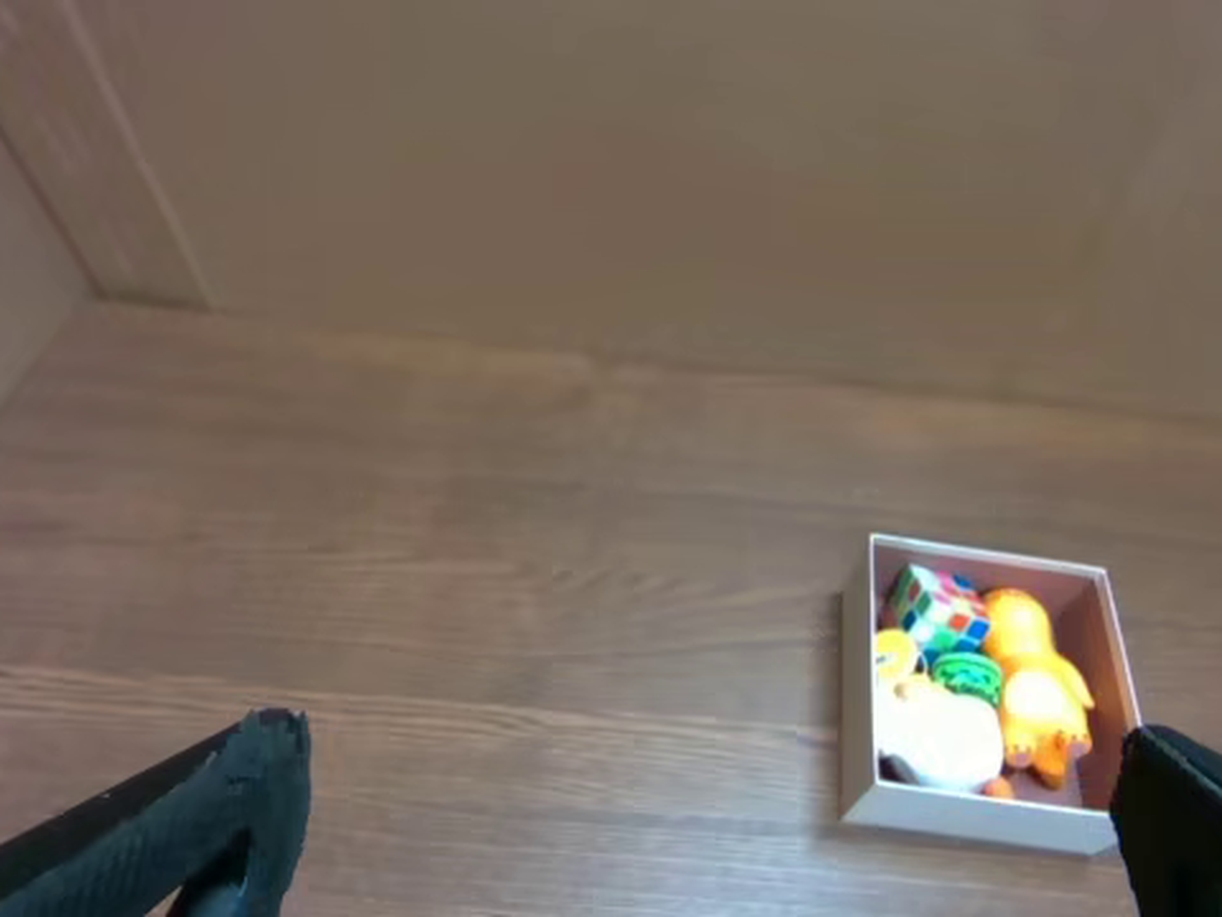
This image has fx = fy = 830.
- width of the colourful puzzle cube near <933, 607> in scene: 79mm
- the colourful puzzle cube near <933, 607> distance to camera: 620mm
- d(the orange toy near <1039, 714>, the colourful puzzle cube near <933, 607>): 105mm
